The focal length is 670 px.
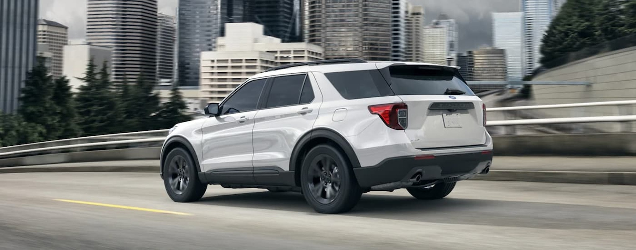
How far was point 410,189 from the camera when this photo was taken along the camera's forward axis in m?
8.82

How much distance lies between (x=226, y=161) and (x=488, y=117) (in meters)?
8.96

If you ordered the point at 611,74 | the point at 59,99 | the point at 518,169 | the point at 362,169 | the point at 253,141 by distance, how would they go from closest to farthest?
1. the point at 362,169
2. the point at 253,141
3. the point at 518,169
4. the point at 611,74
5. the point at 59,99

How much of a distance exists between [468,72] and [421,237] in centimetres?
965

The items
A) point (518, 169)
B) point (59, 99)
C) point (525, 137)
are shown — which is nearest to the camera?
point (518, 169)

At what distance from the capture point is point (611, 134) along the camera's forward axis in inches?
522

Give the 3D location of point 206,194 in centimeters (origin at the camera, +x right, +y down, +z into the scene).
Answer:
(-180, 112, 1086)

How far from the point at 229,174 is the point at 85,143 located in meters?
18.0

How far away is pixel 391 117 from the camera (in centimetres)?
680

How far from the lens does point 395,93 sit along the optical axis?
6.99 metres

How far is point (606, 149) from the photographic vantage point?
13.4 meters

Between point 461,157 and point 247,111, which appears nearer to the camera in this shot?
point 461,157

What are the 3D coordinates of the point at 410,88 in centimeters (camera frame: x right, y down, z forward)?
(98, -38, 711)

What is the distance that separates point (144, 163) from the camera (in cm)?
1967

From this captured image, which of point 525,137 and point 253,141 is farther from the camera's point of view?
point 525,137

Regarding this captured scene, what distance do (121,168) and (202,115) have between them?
10.1 meters

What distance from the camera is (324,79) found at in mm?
7605

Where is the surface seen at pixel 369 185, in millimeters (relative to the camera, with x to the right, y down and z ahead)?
(533, 621, 6922)

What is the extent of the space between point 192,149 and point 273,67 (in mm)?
1729

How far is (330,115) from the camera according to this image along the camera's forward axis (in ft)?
23.9

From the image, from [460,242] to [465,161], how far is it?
6.02ft

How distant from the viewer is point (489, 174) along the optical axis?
11.5 metres

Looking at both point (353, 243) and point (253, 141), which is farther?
point (253, 141)
